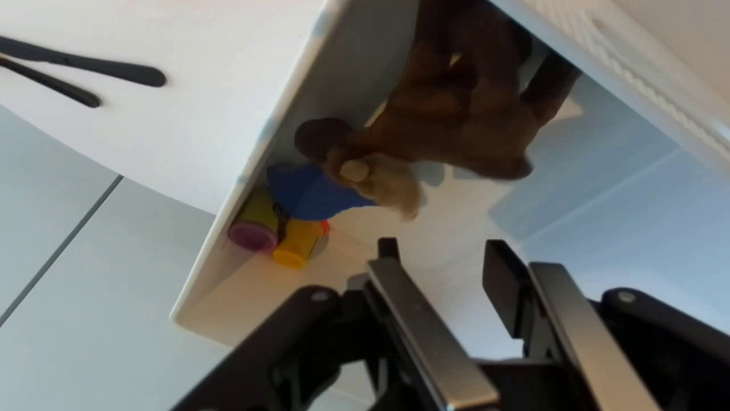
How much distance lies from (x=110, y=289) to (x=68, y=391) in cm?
15.7

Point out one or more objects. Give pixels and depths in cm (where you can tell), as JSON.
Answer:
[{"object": "purple-lidded tub", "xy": [254, 228]}, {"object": "yellow tub", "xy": [297, 242], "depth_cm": 45.7}, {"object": "brown moose toy", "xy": [450, 122]}]

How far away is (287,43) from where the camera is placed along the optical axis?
33.1cm

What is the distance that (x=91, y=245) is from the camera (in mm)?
720

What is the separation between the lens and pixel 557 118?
335 millimetres

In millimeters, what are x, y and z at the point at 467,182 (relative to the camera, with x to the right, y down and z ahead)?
(99, -24, 411)

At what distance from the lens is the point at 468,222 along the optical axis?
1.494ft

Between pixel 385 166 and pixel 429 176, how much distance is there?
140 millimetres

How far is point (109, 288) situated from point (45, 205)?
8.55 inches

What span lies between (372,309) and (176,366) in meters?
0.663

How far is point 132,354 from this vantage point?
646mm

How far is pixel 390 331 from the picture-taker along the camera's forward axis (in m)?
0.098

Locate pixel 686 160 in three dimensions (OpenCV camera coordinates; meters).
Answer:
(0.259, -0.038, 0.340)

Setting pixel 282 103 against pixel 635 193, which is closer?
pixel 282 103

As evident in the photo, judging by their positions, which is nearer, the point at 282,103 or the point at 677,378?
the point at 677,378

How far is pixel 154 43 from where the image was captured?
1.169ft

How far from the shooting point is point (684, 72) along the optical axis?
27.3 cm

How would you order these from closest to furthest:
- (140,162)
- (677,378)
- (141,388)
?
(677,378) < (140,162) < (141,388)
